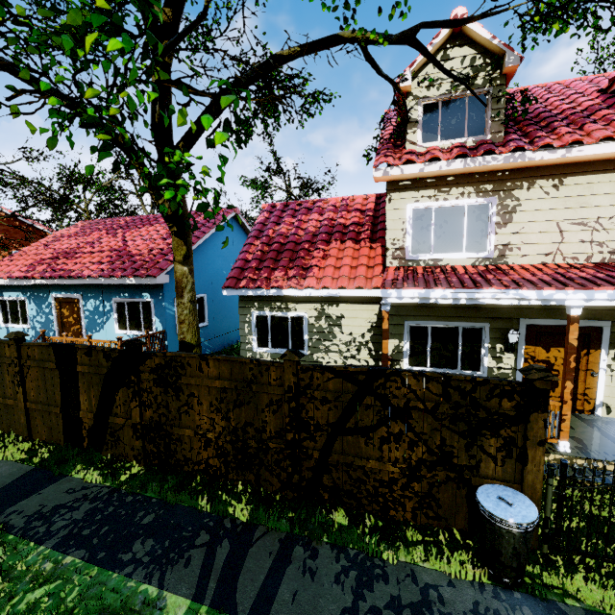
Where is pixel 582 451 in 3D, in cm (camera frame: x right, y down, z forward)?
(520, 271, 580)

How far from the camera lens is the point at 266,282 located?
32.4 feet

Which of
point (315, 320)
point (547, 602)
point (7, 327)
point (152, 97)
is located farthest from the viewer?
point (7, 327)

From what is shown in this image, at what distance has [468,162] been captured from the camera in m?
6.89

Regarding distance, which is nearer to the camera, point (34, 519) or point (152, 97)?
point (152, 97)

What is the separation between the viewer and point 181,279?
7.12 m

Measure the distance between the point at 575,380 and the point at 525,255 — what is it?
3.17m

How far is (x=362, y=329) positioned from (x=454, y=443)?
17.2ft

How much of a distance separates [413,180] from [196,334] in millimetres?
6606

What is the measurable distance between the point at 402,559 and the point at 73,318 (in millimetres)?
14516

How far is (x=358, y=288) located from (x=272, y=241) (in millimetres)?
3879

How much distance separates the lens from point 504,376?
25.0ft

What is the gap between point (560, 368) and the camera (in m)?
7.30

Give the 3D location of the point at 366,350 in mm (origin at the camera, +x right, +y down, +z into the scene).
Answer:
(1829, 1323, 9516)

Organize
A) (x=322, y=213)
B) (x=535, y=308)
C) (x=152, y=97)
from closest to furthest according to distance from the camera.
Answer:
1. (x=152, y=97)
2. (x=535, y=308)
3. (x=322, y=213)

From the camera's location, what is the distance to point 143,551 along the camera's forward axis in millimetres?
4422

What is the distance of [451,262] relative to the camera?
7.68 metres

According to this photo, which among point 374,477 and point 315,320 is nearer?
point 374,477

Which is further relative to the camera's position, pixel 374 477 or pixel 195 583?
pixel 374 477

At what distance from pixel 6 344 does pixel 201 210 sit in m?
7.70

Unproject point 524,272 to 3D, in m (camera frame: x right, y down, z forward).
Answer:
(4.62, -0.75, 6.56)

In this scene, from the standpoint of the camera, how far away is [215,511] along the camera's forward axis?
5.13 meters

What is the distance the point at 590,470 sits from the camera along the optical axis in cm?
556
